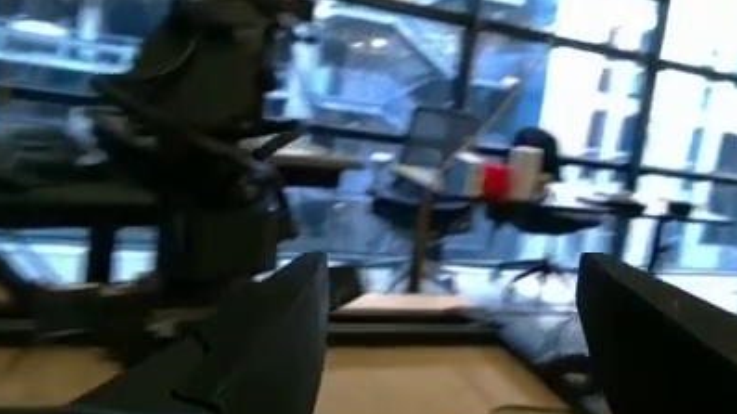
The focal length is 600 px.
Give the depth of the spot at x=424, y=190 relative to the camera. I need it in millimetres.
Maybe 2654 millimetres.
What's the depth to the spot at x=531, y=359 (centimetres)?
That's 71.7 centimetres.
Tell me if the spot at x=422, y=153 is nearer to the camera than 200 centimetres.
No.
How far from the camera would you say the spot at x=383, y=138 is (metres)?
Depth: 3.786 metres.
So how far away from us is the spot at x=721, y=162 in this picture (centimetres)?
I'd estimate 439.4 centimetres.
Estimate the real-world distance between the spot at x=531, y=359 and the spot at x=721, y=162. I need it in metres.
Around 4.472 metres, point to point.
